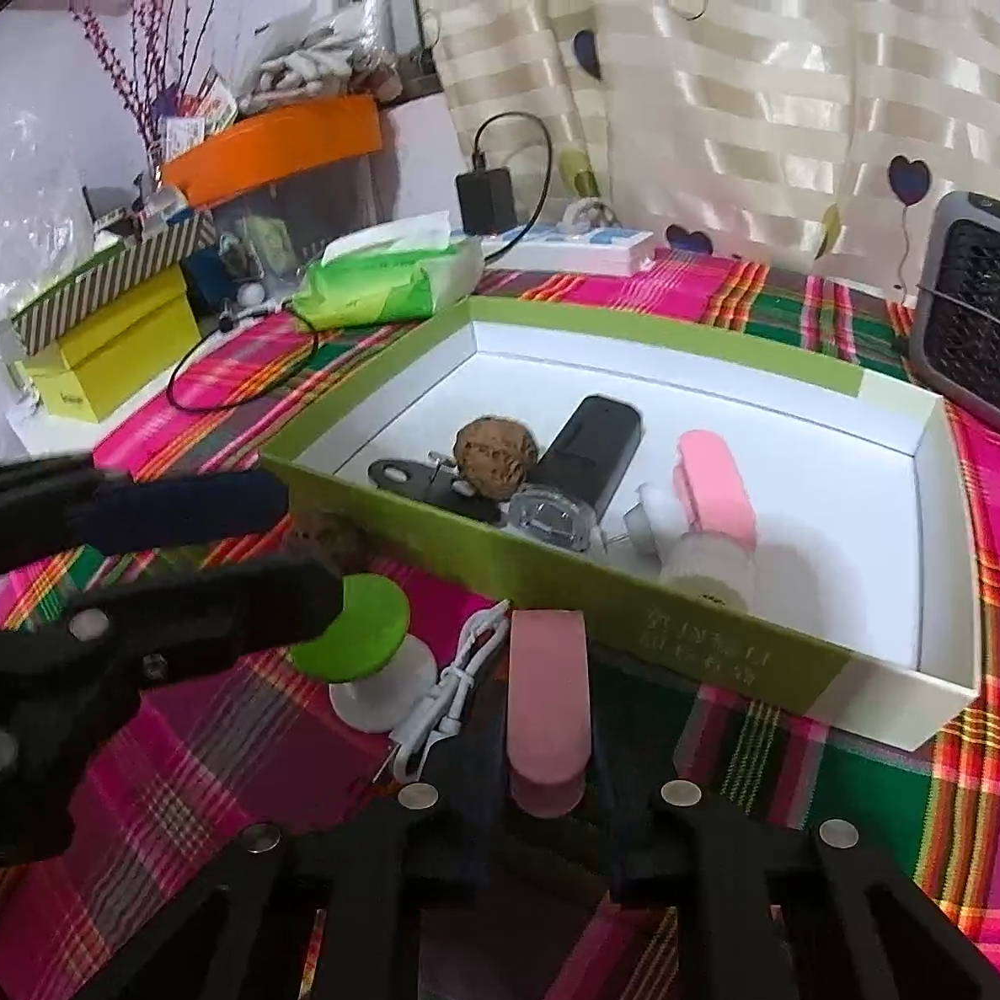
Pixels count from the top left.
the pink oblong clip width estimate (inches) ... 0.7
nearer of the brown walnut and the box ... box
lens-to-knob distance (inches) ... 4.9
